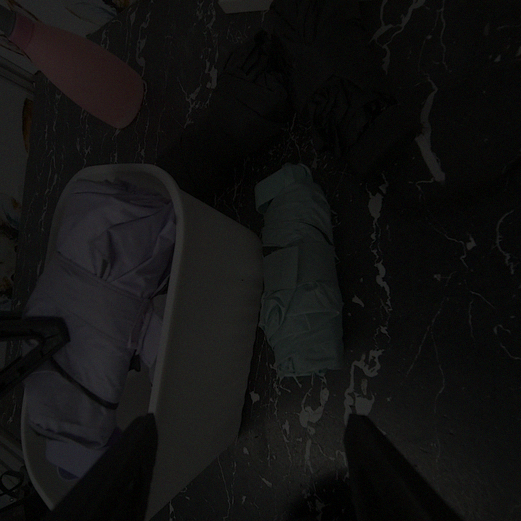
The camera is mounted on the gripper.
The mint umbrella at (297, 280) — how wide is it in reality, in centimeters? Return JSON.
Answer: {"estimate_cm": 5.8}
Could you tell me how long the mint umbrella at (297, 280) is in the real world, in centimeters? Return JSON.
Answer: {"estimate_cm": 16.4}
